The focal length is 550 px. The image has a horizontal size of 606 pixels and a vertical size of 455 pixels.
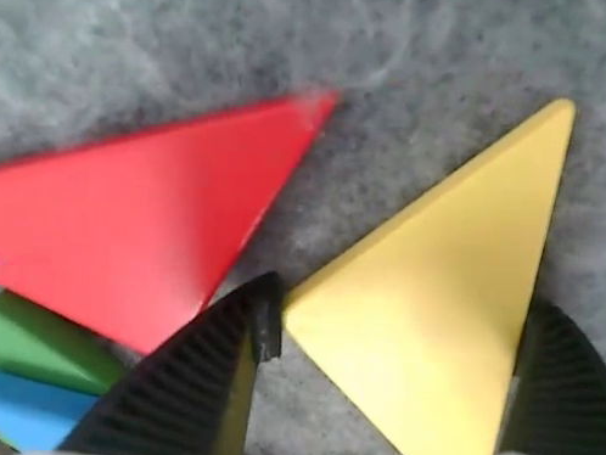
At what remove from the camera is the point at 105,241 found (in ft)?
0.37

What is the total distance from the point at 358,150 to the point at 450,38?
1.00 inches

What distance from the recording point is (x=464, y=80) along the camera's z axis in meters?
0.09

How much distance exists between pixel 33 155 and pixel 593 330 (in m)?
0.12

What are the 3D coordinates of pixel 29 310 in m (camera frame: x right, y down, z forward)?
(-0.059, 0.018, 0.124)

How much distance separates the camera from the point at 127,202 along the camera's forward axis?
109mm

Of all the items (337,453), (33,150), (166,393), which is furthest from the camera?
(337,453)

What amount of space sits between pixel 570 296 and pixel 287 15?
0.08 meters

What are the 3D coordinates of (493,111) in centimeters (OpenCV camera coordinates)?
(3.4, -2.1, 9.6)

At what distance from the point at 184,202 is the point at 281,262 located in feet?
0.08

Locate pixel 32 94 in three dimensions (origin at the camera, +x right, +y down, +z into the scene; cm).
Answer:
(-5.0, -2.5, 10.5)

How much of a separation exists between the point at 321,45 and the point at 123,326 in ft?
0.24

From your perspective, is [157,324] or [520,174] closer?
[520,174]

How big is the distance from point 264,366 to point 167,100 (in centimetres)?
6.2

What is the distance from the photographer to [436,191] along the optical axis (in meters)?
0.10

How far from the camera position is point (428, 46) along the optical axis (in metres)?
0.09

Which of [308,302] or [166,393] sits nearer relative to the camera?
[166,393]

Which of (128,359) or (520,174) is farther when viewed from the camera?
(128,359)

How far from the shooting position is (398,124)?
3.90 inches

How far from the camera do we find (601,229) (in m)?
0.10

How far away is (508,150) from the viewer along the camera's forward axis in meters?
0.10

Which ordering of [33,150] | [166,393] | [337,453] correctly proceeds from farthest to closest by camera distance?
[337,453] → [33,150] → [166,393]

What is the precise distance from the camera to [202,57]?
0.323 feet
